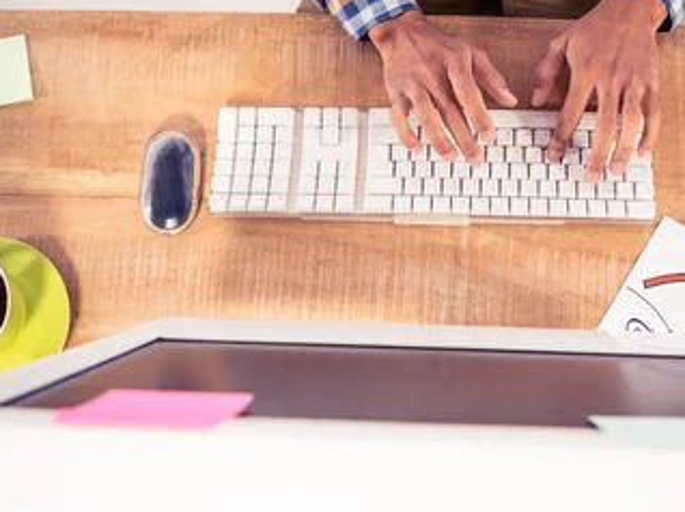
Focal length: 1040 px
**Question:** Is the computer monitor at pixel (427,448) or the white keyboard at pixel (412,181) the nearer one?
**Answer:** the computer monitor

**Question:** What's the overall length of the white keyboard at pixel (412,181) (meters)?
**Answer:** 0.423 meters

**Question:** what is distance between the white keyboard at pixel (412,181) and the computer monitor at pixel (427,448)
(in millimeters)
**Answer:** 484 millimeters

